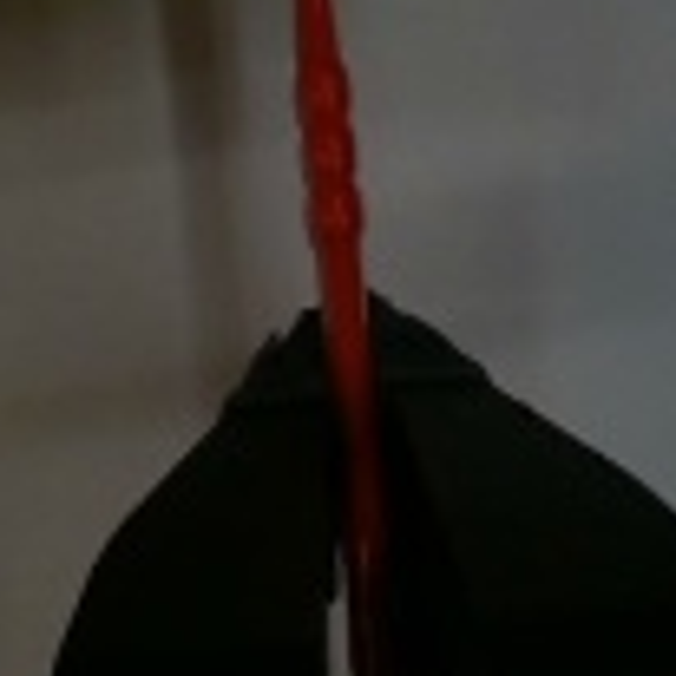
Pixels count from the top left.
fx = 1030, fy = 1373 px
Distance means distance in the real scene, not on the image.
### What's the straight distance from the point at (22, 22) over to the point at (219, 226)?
4.8 centimeters.

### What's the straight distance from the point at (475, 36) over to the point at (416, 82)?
1.3 centimeters.

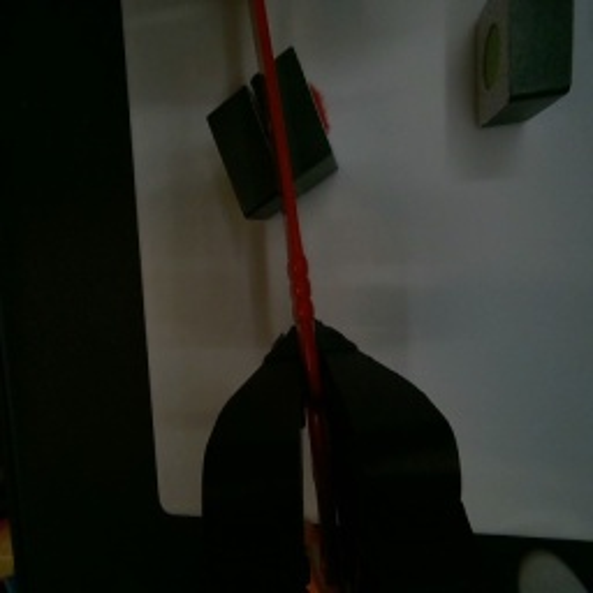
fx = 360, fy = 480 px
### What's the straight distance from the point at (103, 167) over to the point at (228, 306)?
8.7 centimeters.

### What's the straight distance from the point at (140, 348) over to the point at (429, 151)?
17.0 centimeters.

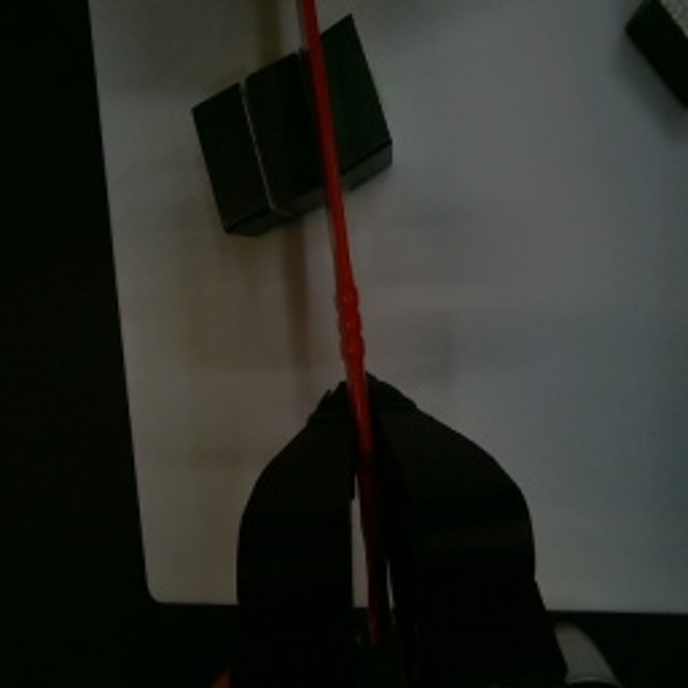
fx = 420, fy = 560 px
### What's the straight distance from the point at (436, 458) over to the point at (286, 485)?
3.1 centimeters.

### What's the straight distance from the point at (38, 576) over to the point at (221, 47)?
23.4 centimeters.

